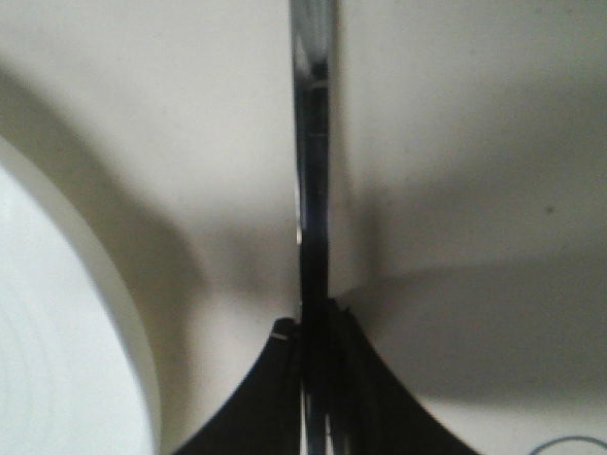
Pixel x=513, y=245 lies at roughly 11.2 centimeters from the camera.
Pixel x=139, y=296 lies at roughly 13.3 centimeters from the camera.
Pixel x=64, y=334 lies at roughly 13.9 centimeters from the camera.
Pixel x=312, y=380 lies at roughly 12.6 centimeters from the camera.
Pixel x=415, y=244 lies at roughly 11.6 centimeters from the camera.
